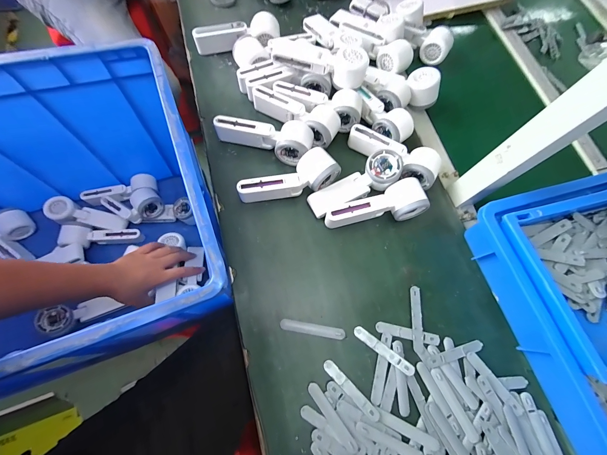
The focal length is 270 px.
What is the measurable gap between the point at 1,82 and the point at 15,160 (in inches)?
7.75

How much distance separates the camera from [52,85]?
0.428 metres

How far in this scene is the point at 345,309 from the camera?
0.410 meters

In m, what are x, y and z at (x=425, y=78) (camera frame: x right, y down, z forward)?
(0.230, -0.281, 0.507)

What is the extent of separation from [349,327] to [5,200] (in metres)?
0.787

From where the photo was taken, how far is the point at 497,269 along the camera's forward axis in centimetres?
40.6

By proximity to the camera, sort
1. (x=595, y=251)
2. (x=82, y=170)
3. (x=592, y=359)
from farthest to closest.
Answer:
(x=82, y=170), (x=595, y=251), (x=592, y=359)

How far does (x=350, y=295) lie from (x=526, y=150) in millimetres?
304

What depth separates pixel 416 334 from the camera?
40.1 centimetres

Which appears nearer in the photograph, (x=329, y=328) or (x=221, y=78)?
(x=329, y=328)

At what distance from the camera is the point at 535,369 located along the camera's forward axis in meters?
0.375

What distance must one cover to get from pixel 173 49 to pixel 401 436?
138.6 cm

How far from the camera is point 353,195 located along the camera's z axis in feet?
1.480

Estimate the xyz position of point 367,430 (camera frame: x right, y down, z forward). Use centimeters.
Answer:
(8.3, 26.6, 35.4)

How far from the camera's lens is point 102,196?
2.177ft

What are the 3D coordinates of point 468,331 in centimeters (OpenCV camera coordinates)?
(25.3, 16.0, 41.2)

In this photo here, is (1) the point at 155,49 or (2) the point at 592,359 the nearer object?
(2) the point at 592,359

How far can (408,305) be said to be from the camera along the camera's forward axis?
0.419 m

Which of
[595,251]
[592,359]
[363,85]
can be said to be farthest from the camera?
[363,85]

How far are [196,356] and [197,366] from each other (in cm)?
1.5

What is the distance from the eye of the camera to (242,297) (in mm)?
403

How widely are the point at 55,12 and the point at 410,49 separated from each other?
88.1 centimetres

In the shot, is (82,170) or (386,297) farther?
(82,170)
